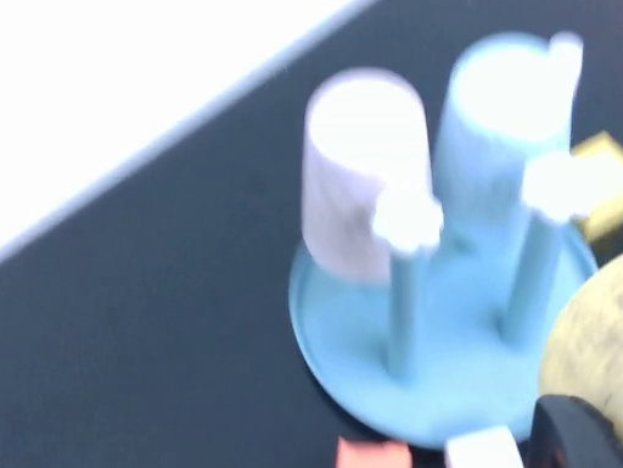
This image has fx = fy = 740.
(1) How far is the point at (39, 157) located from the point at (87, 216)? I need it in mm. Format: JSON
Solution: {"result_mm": 63}
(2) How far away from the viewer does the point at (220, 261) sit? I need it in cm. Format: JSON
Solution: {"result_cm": 55.0}
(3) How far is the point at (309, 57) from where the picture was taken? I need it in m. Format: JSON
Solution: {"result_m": 0.699}
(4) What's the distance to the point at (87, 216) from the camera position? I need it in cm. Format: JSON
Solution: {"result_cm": 59.2}
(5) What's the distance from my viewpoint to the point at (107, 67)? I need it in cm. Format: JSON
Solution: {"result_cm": 54.7}
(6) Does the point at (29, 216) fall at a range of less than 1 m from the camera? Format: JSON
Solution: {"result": true}
